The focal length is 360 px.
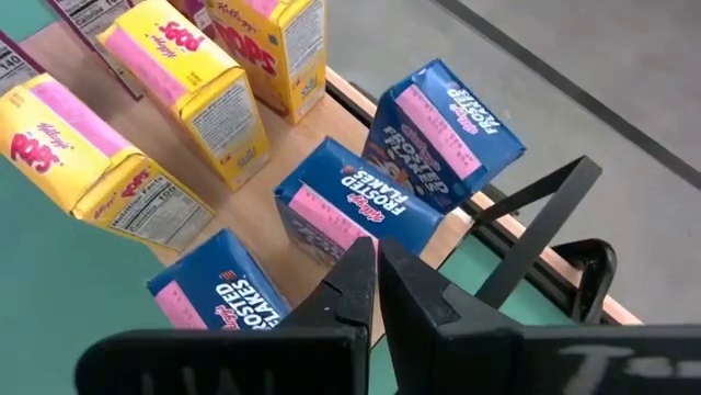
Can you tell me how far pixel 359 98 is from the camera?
0.367 metres

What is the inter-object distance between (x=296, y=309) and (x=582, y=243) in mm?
357

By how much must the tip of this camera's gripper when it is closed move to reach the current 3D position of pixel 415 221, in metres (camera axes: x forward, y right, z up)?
(0.056, 0.020, 0.007)

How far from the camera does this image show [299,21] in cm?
21.0

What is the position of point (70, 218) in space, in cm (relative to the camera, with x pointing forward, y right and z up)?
(31.5, -24.8, -2.1)

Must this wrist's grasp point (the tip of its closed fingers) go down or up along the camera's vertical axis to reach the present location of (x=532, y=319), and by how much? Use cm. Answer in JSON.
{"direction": "down", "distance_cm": 9.3}

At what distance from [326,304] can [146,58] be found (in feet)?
0.578

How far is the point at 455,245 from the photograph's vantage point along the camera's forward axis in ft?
0.950

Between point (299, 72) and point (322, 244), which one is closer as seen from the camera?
point (322, 244)

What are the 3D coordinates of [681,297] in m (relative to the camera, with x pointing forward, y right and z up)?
(1.210, 1.143, -0.352)

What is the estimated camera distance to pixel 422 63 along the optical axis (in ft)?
4.658

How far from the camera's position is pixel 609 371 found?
0.118 ft

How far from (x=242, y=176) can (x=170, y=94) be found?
0.105m

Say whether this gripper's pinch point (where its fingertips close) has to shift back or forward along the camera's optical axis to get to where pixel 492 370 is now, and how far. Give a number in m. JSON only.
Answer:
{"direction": "back", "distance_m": 0.069}

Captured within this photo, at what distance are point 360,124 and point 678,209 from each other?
61.90 inches

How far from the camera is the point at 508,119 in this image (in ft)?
4.493

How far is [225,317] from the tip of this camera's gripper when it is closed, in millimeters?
77

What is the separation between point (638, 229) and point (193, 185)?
1.535 metres

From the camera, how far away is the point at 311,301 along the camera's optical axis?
6.7 cm

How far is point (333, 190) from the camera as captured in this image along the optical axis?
16.5 cm

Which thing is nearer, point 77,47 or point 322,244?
point 322,244

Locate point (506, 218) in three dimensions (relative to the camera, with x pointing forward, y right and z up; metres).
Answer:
(0.332, 0.147, -0.022)

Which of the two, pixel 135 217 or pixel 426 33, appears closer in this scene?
pixel 135 217

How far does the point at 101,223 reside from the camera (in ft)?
0.556

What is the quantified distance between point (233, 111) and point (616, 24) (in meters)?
1.972

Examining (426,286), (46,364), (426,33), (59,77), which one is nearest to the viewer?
(426,286)

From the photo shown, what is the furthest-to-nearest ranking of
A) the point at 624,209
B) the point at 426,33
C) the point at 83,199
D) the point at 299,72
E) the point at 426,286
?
the point at 426,33
the point at 624,209
the point at 299,72
the point at 83,199
the point at 426,286
